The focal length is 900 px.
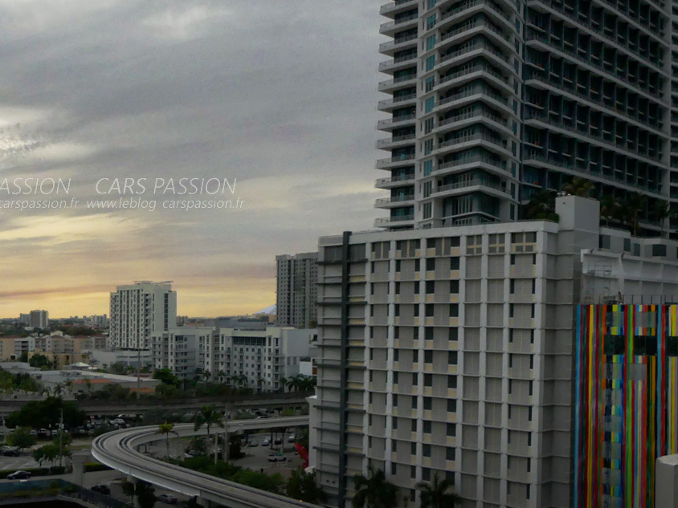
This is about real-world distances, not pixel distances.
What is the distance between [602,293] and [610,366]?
27.8 feet

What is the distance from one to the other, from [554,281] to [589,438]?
13.0 m

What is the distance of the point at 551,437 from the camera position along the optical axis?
72.4m

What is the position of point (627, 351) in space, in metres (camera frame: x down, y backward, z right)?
(7.62, -67.45, 22.30)

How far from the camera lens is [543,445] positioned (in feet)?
236

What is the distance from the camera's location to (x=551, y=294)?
7280 cm

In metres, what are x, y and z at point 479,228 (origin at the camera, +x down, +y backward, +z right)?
(-2.22, -77.80, 12.38)

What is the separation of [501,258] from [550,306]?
5.98 m

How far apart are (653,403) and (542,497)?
41.9ft

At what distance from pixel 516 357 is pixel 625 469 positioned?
1256 cm

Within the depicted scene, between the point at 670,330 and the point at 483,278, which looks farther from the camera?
the point at 483,278

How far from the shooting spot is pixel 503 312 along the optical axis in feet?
245

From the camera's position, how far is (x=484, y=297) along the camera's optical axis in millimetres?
75932

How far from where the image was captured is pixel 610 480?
6758 centimetres

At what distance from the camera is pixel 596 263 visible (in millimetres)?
74927

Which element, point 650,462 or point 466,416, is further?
point 466,416

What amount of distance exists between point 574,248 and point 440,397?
17.9 metres

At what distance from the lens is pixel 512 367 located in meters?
73.6

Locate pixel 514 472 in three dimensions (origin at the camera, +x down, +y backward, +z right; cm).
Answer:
(1799, -7290, 1445)

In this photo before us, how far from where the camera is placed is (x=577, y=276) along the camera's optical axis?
73670 millimetres
